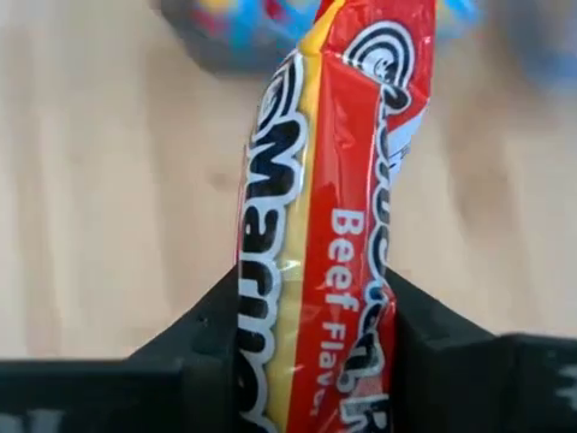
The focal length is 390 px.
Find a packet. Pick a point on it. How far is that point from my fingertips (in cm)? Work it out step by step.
Where the fingertips would meet: at (294, 285), depth ≈ 10.9 cm
Packet: at (344, 102), depth ≈ 6.2 cm
Ahead = object depth - fingertip depth = 6.2 - 10.9 = -4.7 cm
Right of the fingertips ≈ 0.3 cm
Down from the fingertips ≈ -3.7 cm
Straight-line distance = sqrt(ahead^2 + right^2 + down^2) = sqrt((-4.7)^2 + 0.3^2 + (-3.7)^2) = 6.0 cm
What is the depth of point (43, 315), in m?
0.306
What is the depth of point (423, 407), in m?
0.060
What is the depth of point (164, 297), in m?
0.302
